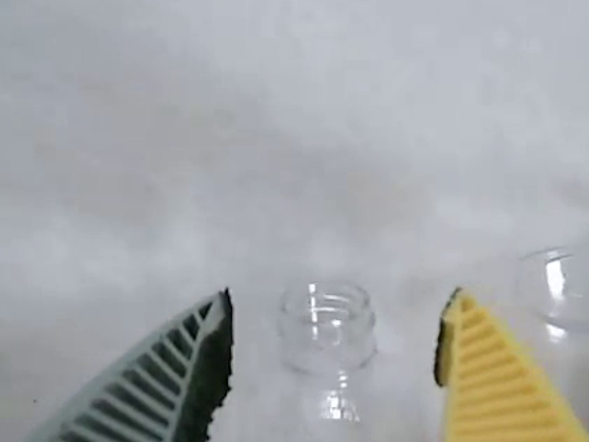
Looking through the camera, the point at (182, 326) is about 11.6 cm away.
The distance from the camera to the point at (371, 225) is 14.9 cm.
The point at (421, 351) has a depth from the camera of 16.3 cm.
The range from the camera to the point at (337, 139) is 14.3 cm.
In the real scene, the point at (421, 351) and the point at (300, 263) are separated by 4.0 cm, point to point.
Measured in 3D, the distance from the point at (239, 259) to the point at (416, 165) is 4.6 cm.
